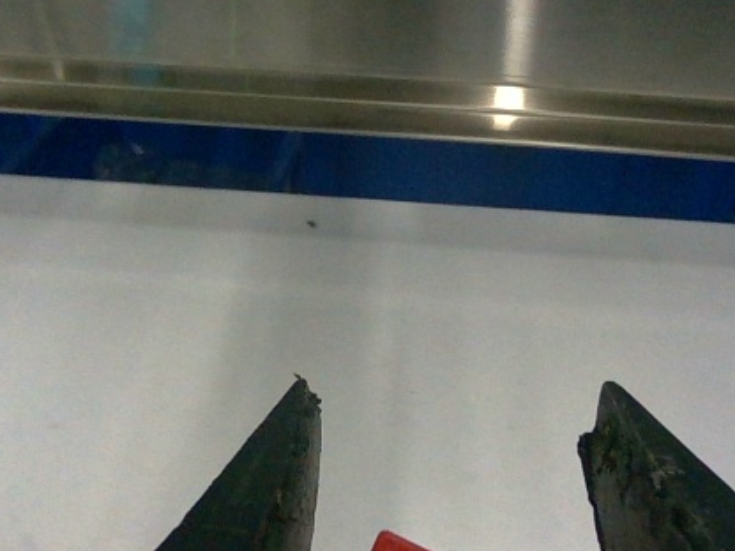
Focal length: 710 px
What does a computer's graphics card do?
It processes and produces the images that appear on the screen.
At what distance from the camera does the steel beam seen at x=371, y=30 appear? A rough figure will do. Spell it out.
Thirty-three centimetres.
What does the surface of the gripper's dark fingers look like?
Rough, chipped and worn
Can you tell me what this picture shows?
Two dark, worn gripper fingers point over a pale surface, with a bit of something red at the bottom edge and a blue strip and a shiny metallic panel at the top.
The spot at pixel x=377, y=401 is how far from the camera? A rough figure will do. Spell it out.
Thirty-five centimetres.
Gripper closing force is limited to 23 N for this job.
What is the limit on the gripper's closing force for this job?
The gripper's closing force is limited to 23 N.
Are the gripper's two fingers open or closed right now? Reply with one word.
Open
